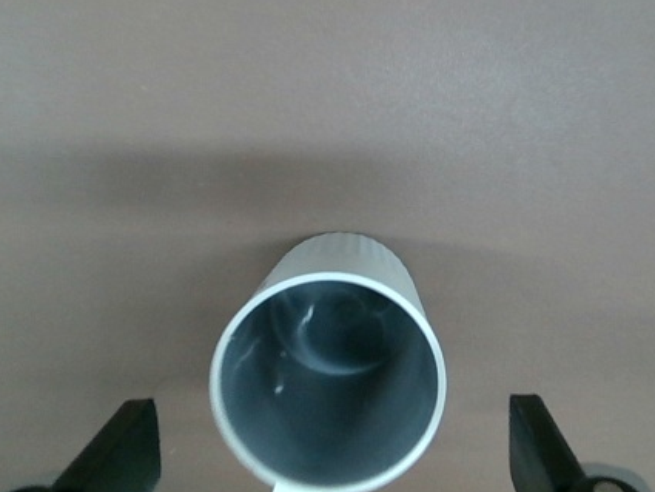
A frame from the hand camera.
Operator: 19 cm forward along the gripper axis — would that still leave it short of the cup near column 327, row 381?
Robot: No.
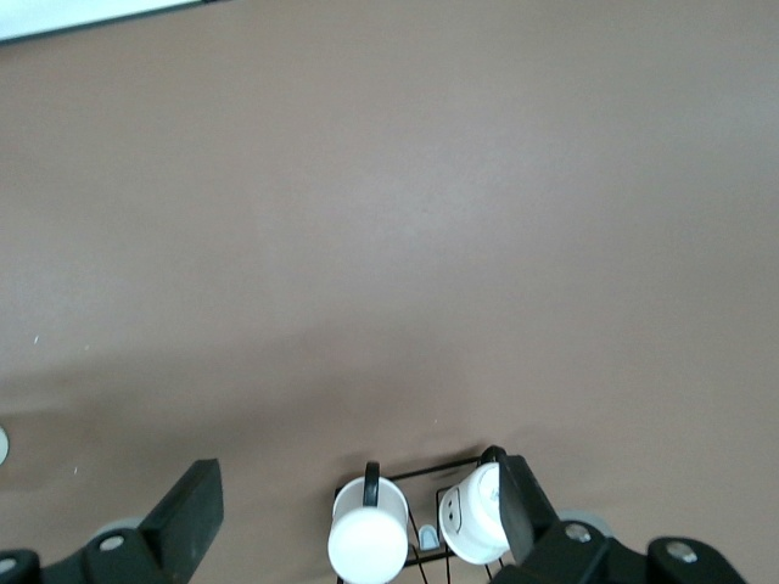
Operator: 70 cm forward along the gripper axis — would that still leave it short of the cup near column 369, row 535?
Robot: No.
